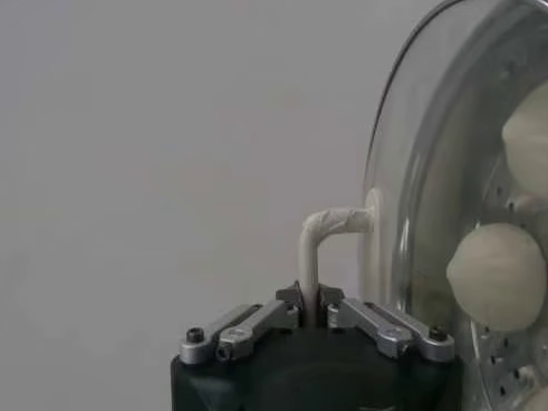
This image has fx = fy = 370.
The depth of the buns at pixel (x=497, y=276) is 234 mm.
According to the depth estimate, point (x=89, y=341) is 497 mm from the camera.
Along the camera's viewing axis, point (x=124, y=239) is 513 mm out.
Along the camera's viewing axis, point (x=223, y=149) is 533 mm out.
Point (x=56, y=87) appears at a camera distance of 527 mm.
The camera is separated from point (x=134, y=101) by 533 mm.
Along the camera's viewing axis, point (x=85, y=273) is 505 mm out.
